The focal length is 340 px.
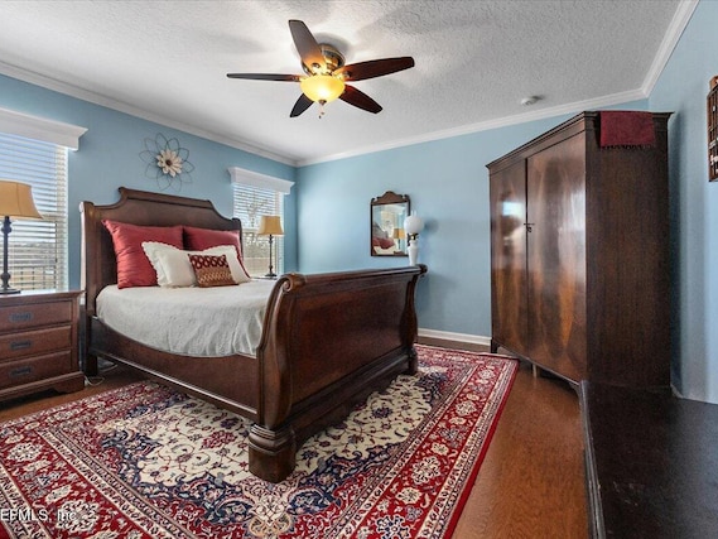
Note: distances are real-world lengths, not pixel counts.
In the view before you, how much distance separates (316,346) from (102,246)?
237cm

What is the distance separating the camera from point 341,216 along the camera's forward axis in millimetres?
4950

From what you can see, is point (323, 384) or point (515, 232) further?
point (515, 232)

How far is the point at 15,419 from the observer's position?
6.36 feet

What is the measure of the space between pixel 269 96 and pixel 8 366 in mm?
2843

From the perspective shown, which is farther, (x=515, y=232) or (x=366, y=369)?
(x=515, y=232)

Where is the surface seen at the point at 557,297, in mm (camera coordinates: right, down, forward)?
(1431, 202, 2567)

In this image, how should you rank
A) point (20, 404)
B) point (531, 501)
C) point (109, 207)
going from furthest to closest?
point (109, 207) → point (20, 404) → point (531, 501)

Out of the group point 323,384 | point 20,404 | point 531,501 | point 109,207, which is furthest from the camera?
point 109,207

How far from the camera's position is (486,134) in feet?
12.8

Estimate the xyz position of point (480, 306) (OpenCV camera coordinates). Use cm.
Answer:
(137, 42, 397)

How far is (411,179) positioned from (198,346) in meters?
3.38

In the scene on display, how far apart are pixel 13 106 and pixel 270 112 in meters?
2.04

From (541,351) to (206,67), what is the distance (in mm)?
3406

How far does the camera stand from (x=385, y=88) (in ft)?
9.99

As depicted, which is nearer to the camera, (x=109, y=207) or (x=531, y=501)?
(x=531, y=501)

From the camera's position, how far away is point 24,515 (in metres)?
1.21

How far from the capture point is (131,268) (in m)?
2.77

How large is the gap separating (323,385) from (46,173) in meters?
2.92

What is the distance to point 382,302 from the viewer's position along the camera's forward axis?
2.46 meters

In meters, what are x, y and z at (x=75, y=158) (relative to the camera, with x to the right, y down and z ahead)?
(-2.46, -0.96, 2.83)

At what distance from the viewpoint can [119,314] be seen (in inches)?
95.3

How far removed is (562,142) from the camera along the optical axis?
2.48 metres
